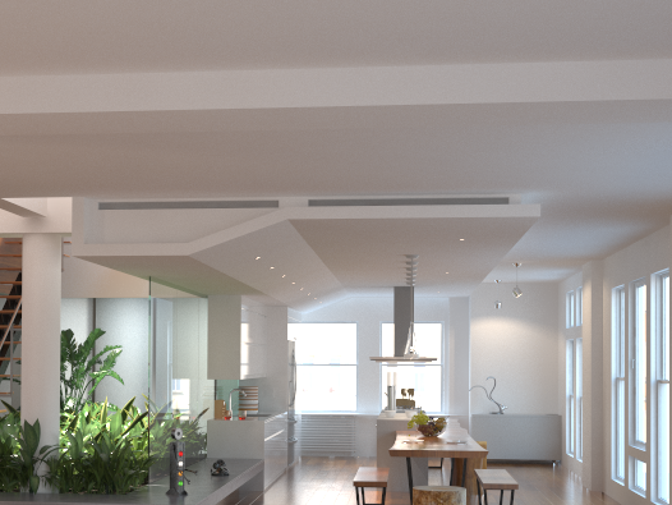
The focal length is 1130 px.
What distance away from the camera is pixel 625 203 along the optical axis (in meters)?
8.85

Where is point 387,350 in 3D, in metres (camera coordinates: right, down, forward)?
(0.83, 1.58, 18.16)

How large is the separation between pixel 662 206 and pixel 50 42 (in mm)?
5691

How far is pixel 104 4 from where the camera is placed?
4.22 meters

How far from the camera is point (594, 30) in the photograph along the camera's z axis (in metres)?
4.62

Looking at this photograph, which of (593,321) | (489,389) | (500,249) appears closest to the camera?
(500,249)

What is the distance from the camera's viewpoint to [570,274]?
15639mm

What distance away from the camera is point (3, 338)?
10.5 metres

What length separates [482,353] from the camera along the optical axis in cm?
1740

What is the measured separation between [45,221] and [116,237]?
1347 mm

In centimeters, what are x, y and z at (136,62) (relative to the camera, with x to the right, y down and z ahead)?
(-88, -83, 502)

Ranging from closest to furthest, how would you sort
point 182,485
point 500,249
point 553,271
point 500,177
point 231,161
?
1. point 231,161
2. point 500,177
3. point 182,485
4. point 500,249
5. point 553,271

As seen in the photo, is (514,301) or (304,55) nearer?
(304,55)

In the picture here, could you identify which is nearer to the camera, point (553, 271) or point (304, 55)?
point (304, 55)

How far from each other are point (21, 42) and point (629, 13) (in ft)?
7.93

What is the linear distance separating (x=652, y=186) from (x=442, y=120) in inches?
119

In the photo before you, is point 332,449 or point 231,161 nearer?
point 231,161

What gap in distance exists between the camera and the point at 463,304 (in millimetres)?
17933

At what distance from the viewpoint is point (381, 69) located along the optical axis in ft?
16.9

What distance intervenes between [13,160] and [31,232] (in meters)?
2.76

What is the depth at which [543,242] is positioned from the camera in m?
11.6

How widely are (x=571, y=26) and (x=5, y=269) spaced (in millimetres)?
9042

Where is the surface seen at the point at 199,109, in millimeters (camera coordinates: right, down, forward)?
(-618, -646, 5173)
